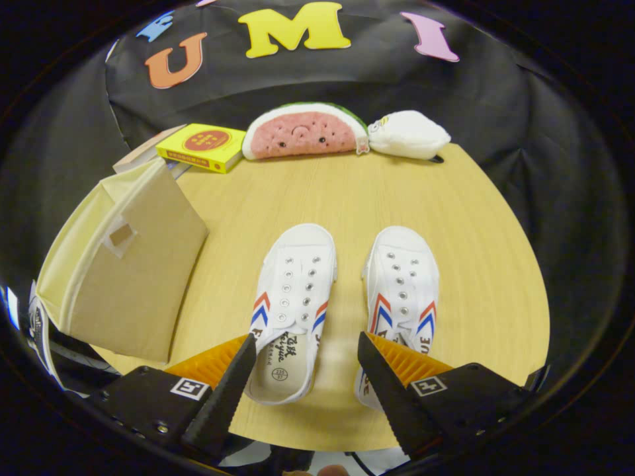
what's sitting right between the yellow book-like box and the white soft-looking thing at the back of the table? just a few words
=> the watermelon slice plush
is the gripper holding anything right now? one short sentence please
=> no, the gripper's jaws are open and not holding anything.
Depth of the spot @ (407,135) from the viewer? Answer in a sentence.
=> The camera is 14.9 in from the spot @ (407,135).
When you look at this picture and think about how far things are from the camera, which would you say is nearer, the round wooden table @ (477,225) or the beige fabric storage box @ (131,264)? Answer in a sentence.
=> That would be the beige fabric storage box.
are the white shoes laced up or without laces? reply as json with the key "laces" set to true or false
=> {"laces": false}
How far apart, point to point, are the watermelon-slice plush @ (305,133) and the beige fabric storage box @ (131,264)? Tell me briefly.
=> approx 16.8 in
